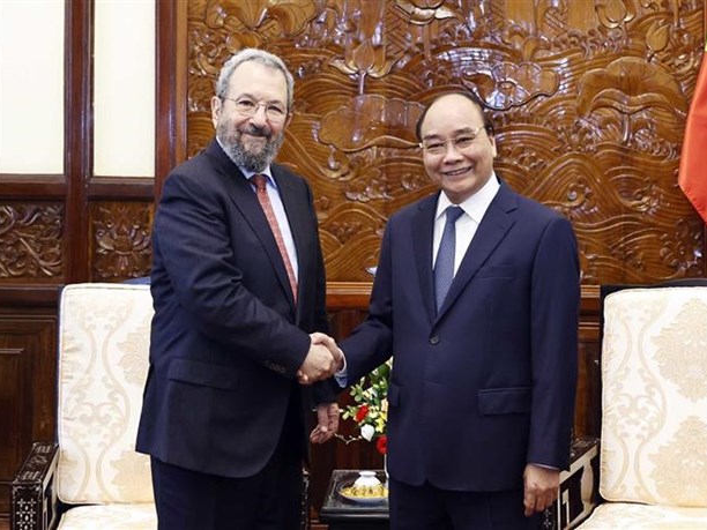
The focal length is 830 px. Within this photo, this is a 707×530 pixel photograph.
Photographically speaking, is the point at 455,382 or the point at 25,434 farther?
the point at 25,434

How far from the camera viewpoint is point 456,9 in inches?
125

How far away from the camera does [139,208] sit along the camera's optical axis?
10.8 feet

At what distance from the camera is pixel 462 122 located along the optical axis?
6.08 feet

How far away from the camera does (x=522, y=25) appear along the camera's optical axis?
10.4 feet

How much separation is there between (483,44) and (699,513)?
5.98 ft

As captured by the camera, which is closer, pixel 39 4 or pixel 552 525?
pixel 552 525

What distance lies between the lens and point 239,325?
1.77m

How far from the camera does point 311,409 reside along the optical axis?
6.57 feet

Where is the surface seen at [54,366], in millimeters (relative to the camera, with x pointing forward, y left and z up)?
(3274, 1180, -402)

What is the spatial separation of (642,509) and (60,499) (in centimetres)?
166

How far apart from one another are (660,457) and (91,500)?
165 centimetres

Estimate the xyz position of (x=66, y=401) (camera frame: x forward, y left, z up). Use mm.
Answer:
(2458, 851, -404)

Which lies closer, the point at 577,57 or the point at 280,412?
the point at 280,412

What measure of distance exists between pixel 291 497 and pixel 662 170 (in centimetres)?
202

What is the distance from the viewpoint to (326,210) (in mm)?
3213

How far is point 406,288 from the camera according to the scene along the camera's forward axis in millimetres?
1895

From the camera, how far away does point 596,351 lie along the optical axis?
3.21m

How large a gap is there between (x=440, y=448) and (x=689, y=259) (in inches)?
74.0

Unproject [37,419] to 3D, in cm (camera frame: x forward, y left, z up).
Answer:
(327, 125, -61)

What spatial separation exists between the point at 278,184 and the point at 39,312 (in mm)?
1656
